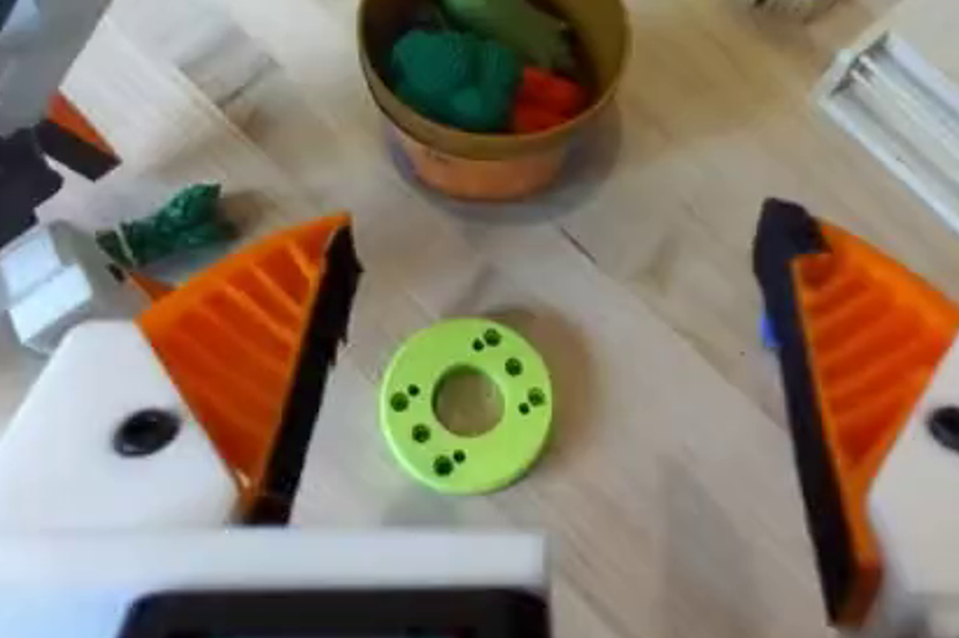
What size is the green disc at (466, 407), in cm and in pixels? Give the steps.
Real size ≈ 8.9 cm
Endpoints: (466, 320), (466, 492)
Size in the image = 492 − 320 = 172 px
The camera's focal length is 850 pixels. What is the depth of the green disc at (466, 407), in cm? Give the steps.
Distance from the camera = focal length × real size ÷ size in the image = 850 × 8.9 ÷ 172 = 44.0 cm
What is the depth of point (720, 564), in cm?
44.1
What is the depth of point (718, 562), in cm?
44.2
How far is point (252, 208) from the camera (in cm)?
49.9
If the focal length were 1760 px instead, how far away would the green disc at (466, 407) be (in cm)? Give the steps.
Distance from the camera = focal length × real size ÷ size in the image = 1760 × 8.9 ÷ 172 = 91.1 cm
